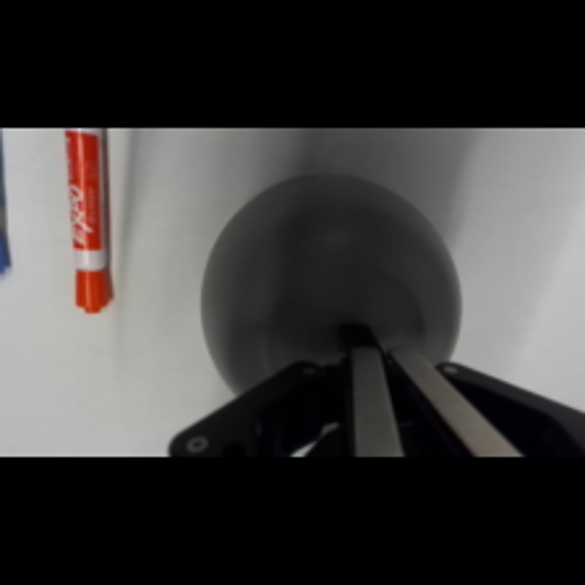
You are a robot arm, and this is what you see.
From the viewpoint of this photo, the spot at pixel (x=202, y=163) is 0.194 meters away.
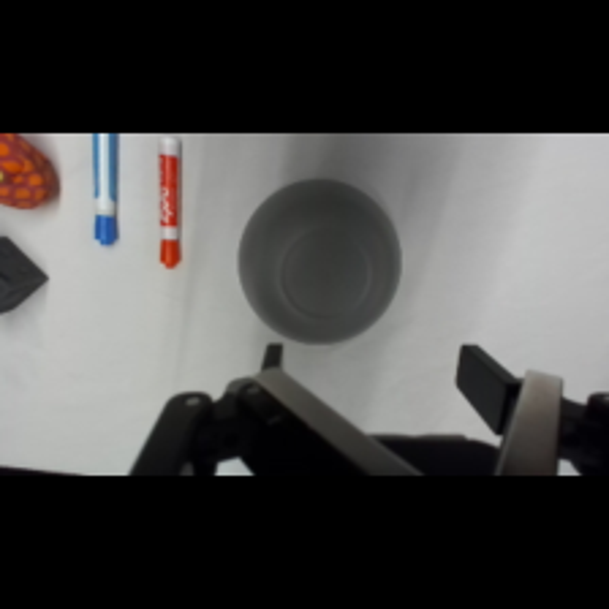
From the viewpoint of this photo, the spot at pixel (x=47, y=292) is 0.347 meters away.
